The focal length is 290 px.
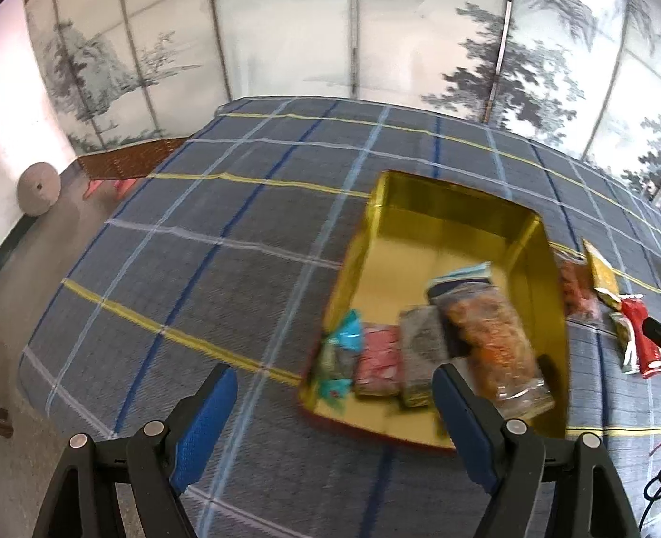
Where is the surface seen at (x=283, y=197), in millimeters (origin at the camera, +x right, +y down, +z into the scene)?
(-54, -82, 329)

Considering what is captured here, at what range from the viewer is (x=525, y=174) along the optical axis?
0.377 m

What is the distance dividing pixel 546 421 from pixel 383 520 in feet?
0.430

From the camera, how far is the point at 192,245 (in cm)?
28.7

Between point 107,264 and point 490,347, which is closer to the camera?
point 490,347

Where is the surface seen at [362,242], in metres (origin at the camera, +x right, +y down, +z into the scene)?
(0.026, -0.022, 0.241)

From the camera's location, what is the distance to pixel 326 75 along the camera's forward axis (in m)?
0.906

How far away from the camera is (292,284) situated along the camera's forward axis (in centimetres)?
25.2

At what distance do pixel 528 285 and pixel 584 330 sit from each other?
82mm

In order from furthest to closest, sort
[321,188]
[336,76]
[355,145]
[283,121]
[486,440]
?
[336,76] → [283,121] → [355,145] → [321,188] → [486,440]

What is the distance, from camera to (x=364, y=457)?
0.162 metres

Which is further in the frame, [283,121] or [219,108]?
[219,108]

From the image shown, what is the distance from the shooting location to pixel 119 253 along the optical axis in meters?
0.288

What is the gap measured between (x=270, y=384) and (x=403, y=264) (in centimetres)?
15.5

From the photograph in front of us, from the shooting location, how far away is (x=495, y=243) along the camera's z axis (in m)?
0.278

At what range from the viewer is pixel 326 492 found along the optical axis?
0.148 m

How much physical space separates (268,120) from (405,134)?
0.804 feet

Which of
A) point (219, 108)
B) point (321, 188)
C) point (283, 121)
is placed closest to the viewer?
point (321, 188)

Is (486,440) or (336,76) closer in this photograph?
(486,440)

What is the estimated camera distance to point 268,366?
206 millimetres

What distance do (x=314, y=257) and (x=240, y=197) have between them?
0.135 meters

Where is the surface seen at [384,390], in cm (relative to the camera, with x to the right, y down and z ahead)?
(3.4, 7.7, 17.3)

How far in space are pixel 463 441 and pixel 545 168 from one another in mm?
534
